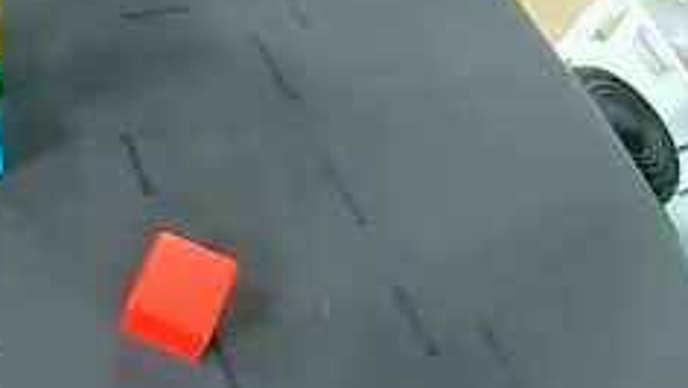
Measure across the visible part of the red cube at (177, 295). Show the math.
Actual span ≈ 3.0 cm
Edge pixels: (137, 278), (220, 314)
Span in the image = √((220 − 137)² + (314 − 278)²) = 90 px
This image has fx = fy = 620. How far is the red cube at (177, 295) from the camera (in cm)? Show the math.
Depth = focal length × actual span / span in the image = 620 × 3.0 / 90 = 20.7 cm
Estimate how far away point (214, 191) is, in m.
0.256
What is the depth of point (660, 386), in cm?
28.6
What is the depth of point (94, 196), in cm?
24.0
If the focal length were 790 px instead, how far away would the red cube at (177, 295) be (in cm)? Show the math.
Depth = focal length × actual span / span in the image = 790 × 3.0 / 90 = 26.3 cm
